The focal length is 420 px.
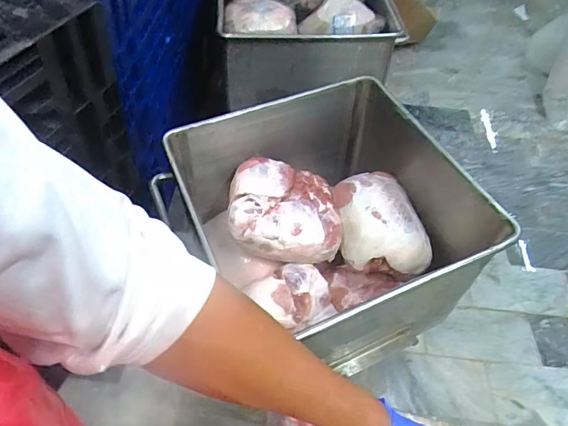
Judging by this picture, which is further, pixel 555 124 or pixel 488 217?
pixel 555 124

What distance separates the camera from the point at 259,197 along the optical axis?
1099 mm

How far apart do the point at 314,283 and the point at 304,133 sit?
1.422ft

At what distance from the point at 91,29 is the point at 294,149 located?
1.991 ft

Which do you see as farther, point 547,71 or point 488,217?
point 547,71

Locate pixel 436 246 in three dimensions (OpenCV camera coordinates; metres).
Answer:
(0.435, 0.094, 1.207)

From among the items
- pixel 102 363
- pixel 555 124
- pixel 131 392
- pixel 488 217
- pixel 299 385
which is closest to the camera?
pixel 102 363

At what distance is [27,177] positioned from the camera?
0.665ft

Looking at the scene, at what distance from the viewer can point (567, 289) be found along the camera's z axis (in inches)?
58.92

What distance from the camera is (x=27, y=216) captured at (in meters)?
0.20

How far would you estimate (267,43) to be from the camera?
1420mm

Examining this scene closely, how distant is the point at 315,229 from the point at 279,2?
868 mm

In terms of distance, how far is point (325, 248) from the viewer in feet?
3.60

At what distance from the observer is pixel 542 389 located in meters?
1.32

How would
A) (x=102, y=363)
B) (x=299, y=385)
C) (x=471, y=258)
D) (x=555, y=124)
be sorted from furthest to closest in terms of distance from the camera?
(x=555, y=124)
(x=471, y=258)
(x=299, y=385)
(x=102, y=363)

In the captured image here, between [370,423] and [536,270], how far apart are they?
56.84 inches

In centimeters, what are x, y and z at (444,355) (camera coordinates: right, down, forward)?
(52.9, 47.3, 140.3)

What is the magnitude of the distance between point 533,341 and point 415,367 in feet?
1.35

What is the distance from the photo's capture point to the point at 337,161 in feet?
4.44

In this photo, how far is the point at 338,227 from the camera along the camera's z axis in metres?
1.12

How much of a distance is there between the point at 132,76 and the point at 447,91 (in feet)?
4.83

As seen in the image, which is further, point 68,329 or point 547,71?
point 547,71

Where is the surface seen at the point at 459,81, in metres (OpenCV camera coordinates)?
(0.856, -0.638, 2.064)
